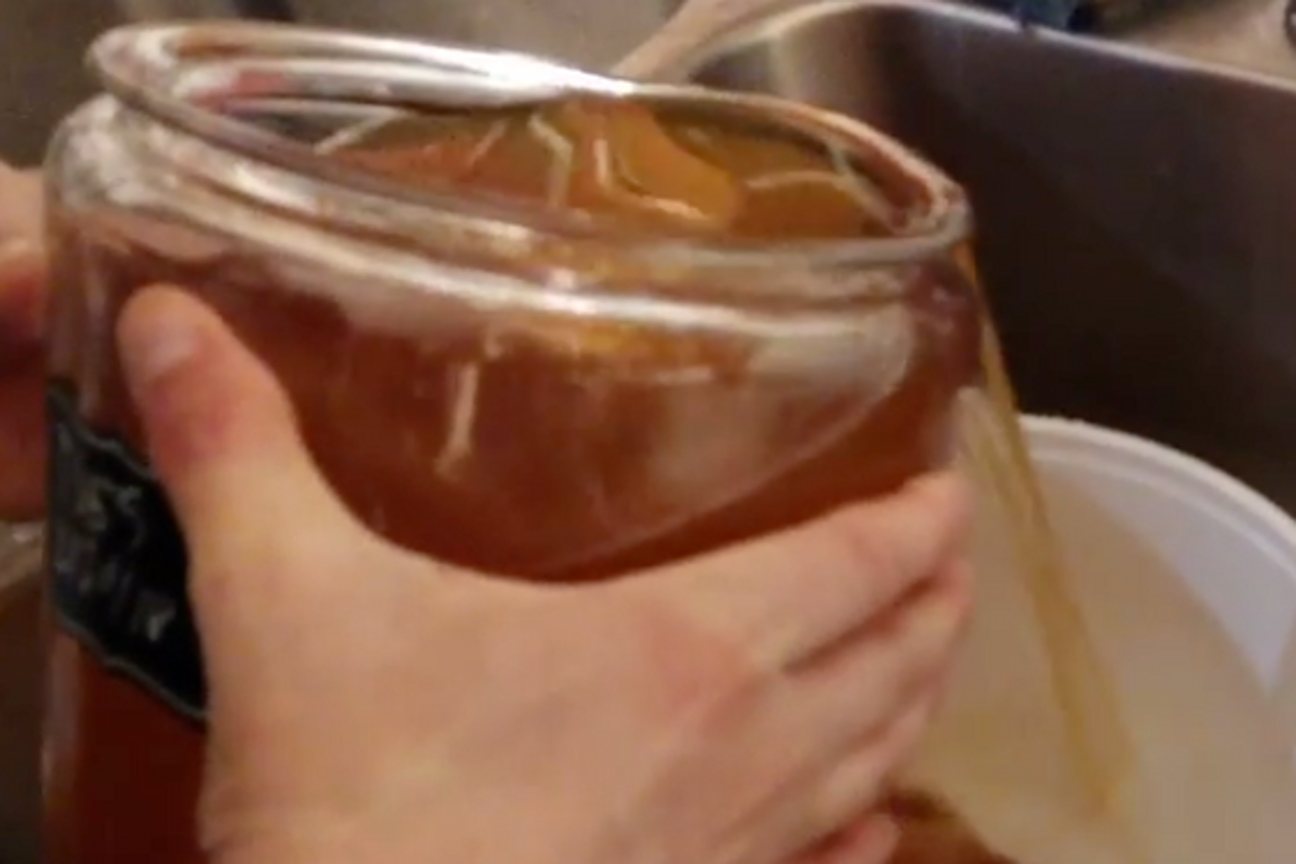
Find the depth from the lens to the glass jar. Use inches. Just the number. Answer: 22.2
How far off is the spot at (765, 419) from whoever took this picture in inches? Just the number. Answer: 22.6
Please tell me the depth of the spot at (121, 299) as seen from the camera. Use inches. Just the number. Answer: 22.9
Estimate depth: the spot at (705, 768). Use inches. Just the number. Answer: 22.2
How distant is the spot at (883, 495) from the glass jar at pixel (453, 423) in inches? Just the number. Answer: 3.3
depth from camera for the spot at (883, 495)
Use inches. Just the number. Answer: 23.5
